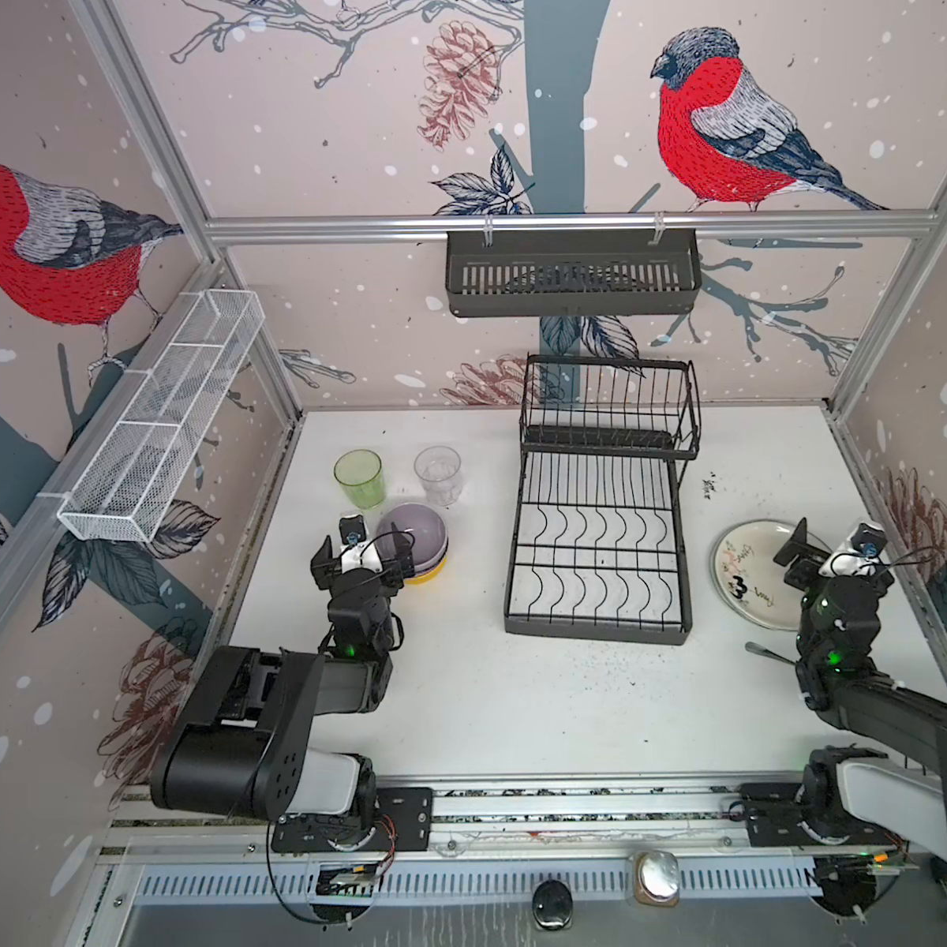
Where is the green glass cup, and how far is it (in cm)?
(359, 473), 101.9 cm
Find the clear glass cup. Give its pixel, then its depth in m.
(438, 469), 1.091 m
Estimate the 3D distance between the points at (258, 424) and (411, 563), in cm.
53.7
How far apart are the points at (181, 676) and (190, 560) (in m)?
0.18
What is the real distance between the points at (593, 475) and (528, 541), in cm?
18.7
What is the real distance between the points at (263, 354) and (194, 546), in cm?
39.4
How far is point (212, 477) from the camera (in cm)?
100.4
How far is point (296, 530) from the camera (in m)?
1.05
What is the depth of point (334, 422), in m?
1.25
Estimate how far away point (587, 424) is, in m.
1.15
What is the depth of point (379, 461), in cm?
103.5
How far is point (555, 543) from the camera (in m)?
0.99
